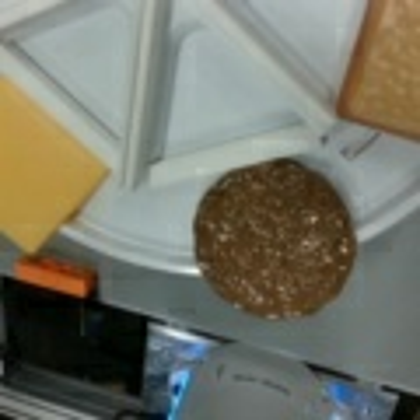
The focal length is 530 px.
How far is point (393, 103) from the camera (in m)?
0.188
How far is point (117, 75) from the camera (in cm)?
22.6
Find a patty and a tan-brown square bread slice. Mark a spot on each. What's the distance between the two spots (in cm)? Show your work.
Patty: pixel (274, 239), depth ≈ 23.2 cm
Tan-brown square bread slice: pixel (379, 89), depth ≈ 18.8 cm
Difference across the image ≈ 6.3 cm
Depth difference = 23.2 - 18.8 = 4.4 cm
Straight-line distance = √(difference across the image² + depth difference²) = √(6.3² + 4.4²) = 7.7 cm
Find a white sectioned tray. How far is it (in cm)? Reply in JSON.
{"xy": [211, 99], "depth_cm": 22.1}
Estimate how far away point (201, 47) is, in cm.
21.3
